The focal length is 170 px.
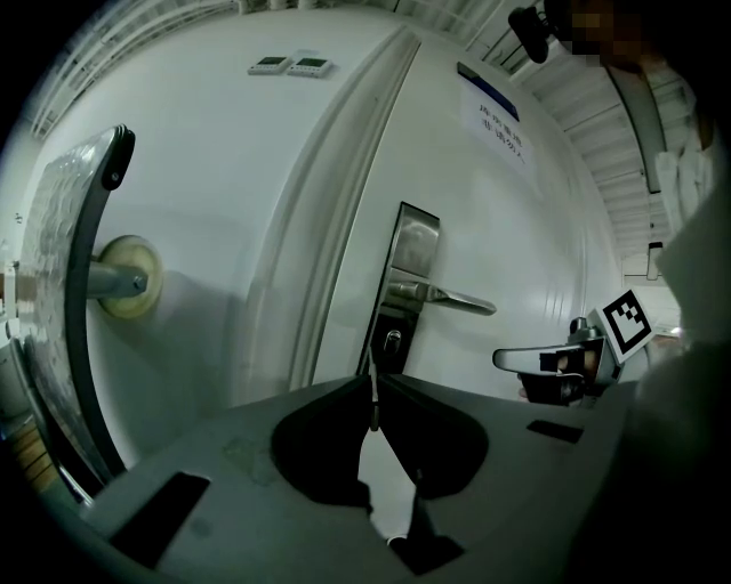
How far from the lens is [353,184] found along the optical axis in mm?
228

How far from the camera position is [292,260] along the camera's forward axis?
21.9 centimetres

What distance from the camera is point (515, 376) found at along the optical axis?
328 mm

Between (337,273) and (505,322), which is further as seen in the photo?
(505,322)

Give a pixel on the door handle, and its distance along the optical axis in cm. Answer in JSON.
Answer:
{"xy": [444, 299], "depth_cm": 18.4}

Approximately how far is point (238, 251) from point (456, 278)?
1.112 ft

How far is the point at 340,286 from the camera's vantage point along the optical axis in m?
0.223

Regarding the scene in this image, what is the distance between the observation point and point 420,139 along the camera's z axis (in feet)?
0.798

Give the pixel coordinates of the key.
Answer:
[375,406]

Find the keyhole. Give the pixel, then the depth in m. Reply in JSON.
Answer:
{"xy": [392, 340], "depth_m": 0.232}

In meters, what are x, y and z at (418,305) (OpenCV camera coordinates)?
(0.071, 0.020, 0.235)

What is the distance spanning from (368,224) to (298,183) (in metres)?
0.119

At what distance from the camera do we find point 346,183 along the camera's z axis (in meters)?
0.228

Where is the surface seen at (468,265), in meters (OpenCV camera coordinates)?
(0.175, -0.045, 0.272)

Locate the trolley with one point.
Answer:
(69, 321)

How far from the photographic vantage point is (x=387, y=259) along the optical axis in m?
0.235

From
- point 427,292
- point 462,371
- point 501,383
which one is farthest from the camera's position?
point 501,383

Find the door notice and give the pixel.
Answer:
[490,113]

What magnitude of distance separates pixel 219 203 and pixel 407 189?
293 millimetres

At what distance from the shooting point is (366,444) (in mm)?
243

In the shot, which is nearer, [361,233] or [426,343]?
[361,233]

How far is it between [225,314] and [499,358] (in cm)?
37.3
